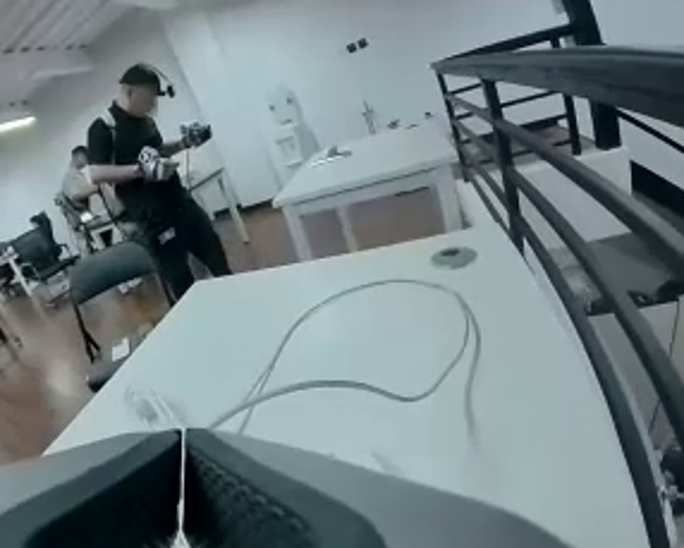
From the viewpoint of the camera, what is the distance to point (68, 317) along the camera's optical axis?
292.9cm

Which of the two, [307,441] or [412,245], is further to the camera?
[412,245]

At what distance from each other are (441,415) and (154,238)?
1.607 metres

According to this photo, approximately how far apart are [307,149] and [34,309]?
12.678ft

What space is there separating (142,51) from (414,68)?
9.717 ft

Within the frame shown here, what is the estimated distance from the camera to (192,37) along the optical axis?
3.194 metres

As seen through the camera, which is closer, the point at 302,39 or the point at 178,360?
the point at 178,360

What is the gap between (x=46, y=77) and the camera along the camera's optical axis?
3308 millimetres

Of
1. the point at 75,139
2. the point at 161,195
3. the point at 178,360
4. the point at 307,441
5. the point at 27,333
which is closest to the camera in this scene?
the point at 307,441

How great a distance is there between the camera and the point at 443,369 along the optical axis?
38.2 centimetres

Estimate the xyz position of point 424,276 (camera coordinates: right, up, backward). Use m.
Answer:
(0.117, -0.004, -0.545)

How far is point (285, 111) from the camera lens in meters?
3.539

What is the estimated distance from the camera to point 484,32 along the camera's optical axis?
305.0 centimetres

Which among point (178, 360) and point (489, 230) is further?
point (489, 230)

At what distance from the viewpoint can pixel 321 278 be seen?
0.625 metres

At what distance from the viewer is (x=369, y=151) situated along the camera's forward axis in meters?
1.437

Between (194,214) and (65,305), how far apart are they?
2.876m

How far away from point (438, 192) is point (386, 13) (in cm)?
293.4

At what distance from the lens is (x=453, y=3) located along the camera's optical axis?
296.9 centimetres

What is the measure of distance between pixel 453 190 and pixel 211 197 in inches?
142.45

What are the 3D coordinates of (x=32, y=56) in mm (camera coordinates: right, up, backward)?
(-3127, 2476, -2514)

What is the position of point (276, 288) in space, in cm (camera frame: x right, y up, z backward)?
(-11.3, -2.6, -63.5)

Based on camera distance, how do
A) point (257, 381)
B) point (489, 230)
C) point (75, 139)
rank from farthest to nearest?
point (75, 139) > point (489, 230) > point (257, 381)
